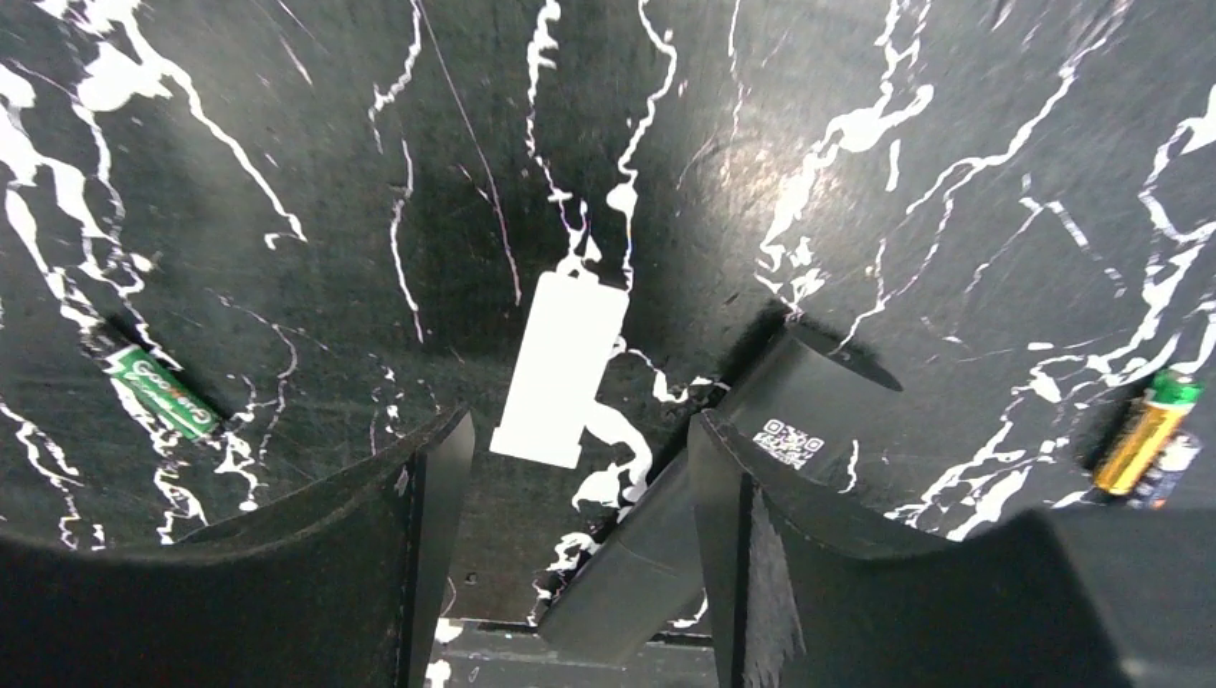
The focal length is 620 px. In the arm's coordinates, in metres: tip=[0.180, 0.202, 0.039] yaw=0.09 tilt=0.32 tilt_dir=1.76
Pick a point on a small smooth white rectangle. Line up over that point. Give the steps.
Small smooth white rectangle: at (575, 316)
Where the gripper would land: (583, 357)
Offset right in the picture ~ -0.002 m
Offset up in the picture ~ 0.013 m
Picture right, in the arm's axes = (cos(yaw), sin(yaw)) = (cos(0.09), sin(0.09)) = (0.996, 0.090)
Picture up, in the arm's axes = (-sin(yaw), cos(yaw)) = (-0.090, 0.996)
Move = offset right * picture right + offset up * picture up = -0.002 * (0.996, 0.090) + 0.013 * (-0.090, 0.996) = (-0.003, 0.013) m
Target = tip + move = (0.180, 0.202) + (-0.003, 0.013) = (0.177, 0.215) m
Length of the move = sqrt((-0.003)**2 + 0.013**2) = 0.013 m
Already lined up (within 0.02 m)? 0.013 < 0.02, so yes
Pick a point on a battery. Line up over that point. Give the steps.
Battery: at (1172, 394)
Where the gripper would land: (583, 357)
Offset right in the picture ~ 0.167 m
Offset up in the picture ~ -0.009 m
Picture right, in the arm's axes = (cos(yaw), sin(yaw)) = (cos(0.09), sin(0.09)) = (0.996, 0.090)
Picture up, in the arm's axes = (-sin(yaw), cos(yaw)) = (-0.090, 0.996)
Move = offset right * picture right + offset up * picture up = 0.167 * (0.996, 0.090) + (-0.009) * (-0.090, 0.996) = (0.167, 0.006) m
Target = tip + move = (0.180, 0.202) + (0.167, 0.006) = (0.347, 0.208) m
Length of the move = sqrt(0.167**2 + 0.006**2) = 0.167 m
Already lined up (within 0.02 m)? 0.167 >= 0.02, so no
